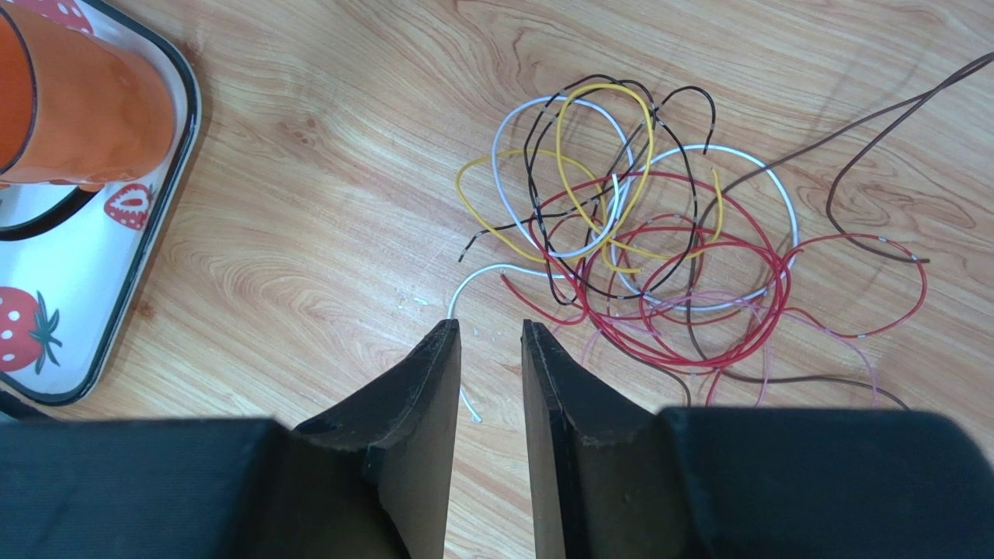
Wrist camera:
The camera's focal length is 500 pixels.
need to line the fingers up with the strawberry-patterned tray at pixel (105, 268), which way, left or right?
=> left
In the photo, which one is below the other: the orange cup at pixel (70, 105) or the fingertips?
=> the fingertips
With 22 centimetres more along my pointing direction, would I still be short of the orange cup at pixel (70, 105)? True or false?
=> false
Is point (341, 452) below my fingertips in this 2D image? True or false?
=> true
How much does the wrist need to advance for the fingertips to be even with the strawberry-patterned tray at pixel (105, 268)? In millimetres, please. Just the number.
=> 136
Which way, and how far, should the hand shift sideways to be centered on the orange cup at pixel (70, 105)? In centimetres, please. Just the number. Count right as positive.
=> -20.7
